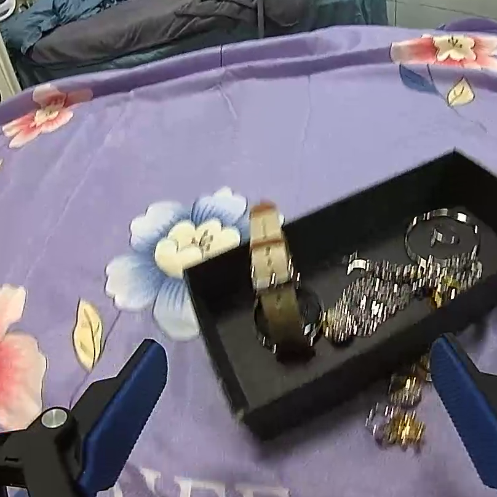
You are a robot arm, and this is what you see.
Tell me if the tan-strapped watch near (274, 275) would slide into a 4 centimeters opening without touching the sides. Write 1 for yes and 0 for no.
1
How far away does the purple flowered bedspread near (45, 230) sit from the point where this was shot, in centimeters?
29.7
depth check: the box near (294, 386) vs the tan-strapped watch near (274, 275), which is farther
tan-strapped watch
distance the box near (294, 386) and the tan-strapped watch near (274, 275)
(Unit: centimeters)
5.2
